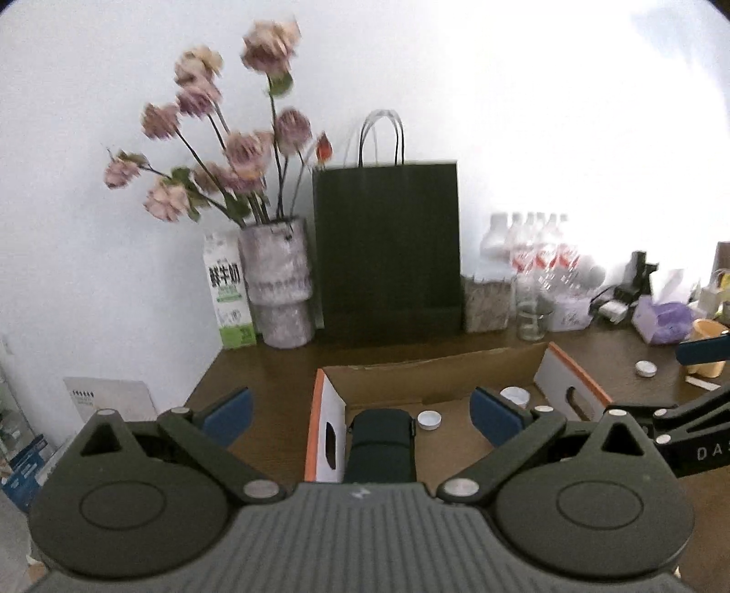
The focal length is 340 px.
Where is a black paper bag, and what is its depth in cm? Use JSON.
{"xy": [386, 223], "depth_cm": 57.5}
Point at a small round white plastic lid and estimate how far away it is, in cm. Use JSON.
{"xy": [429, 421], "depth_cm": 40.9}
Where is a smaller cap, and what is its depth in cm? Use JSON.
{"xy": [644, 369], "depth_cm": 42.7}
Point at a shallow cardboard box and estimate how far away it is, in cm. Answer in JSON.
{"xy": [442, 386], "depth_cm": 45.5}
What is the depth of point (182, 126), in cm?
59.3
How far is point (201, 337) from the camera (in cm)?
77.4
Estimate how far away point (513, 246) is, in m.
0.663
